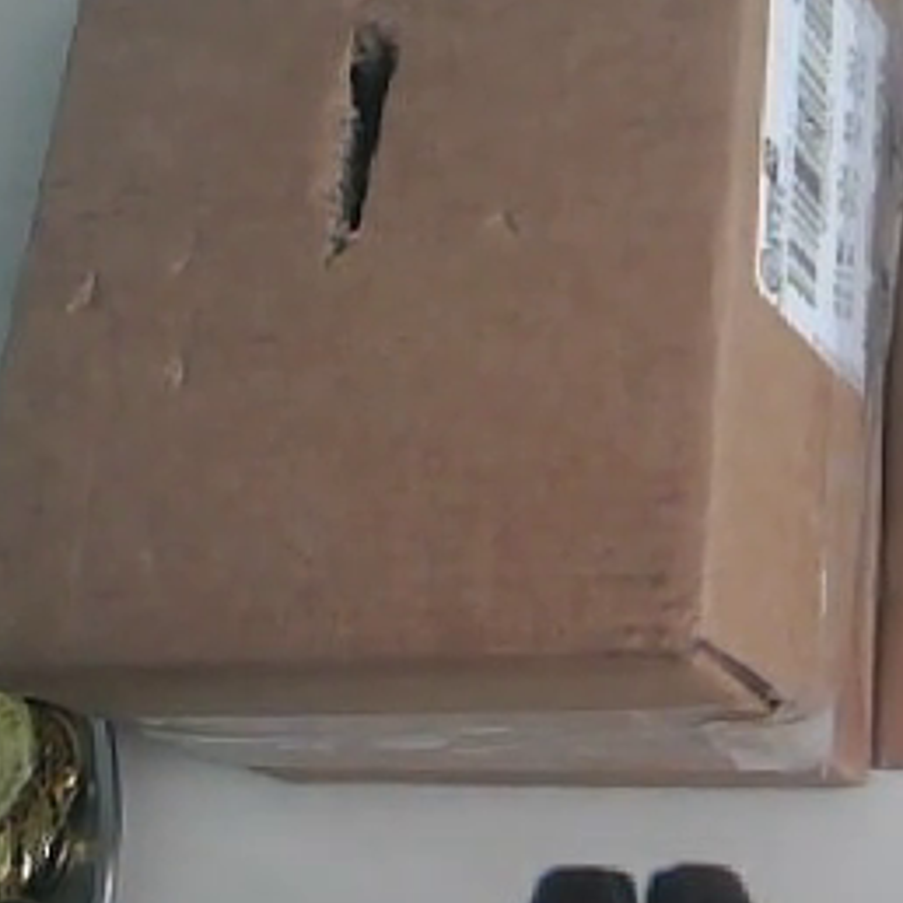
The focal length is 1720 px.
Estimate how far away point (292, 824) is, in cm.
36.9
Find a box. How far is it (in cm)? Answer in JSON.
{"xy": [432, 442], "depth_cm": 26.2}
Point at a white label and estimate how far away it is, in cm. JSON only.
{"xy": [827, 33], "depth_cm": 29.8}
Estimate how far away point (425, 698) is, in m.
0.266
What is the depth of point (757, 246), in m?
0.263
